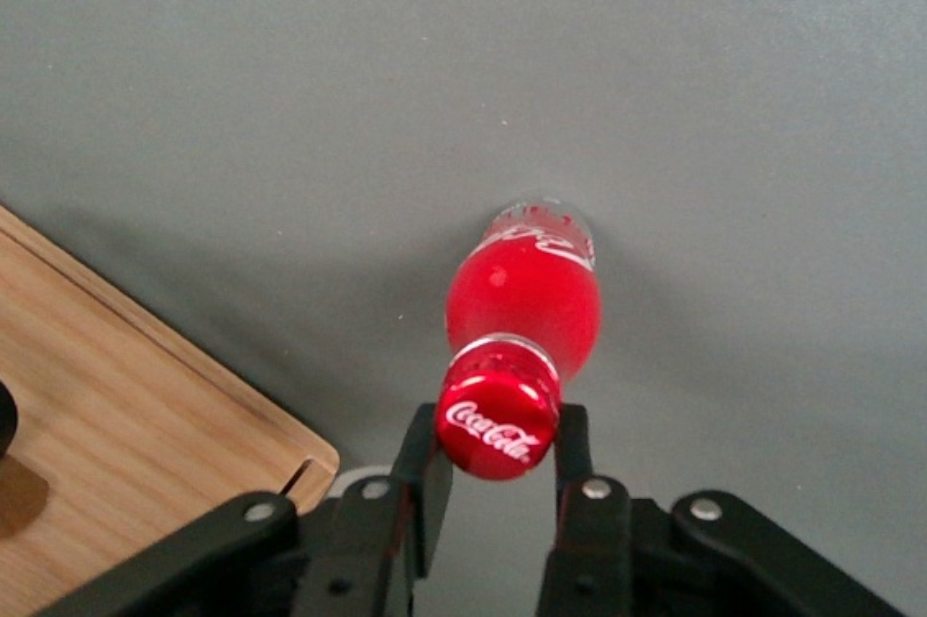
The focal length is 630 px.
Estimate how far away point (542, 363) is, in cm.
15.0
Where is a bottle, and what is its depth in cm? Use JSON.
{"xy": [522, 309], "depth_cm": 18.6}
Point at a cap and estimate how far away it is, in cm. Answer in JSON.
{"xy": [501, 391], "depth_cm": 14.0}
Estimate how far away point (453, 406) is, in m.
0.14
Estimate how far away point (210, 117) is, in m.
0.31
